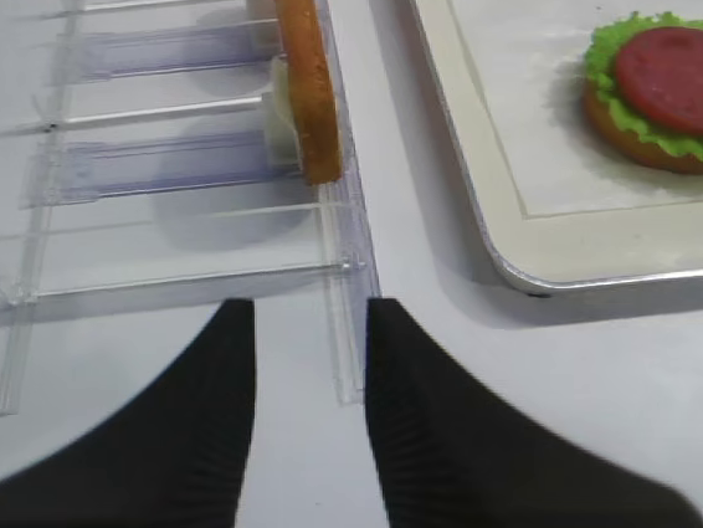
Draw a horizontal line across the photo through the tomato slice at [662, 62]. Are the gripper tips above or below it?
The gripper tips appear below the tomato slice at [662, 62] in the photo.
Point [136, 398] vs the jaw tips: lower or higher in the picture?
Point [136, 398] is lower in the picture.
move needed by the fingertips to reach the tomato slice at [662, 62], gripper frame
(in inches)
It needs 7.9 in right, 0.7 in up and 9.6 in forward.
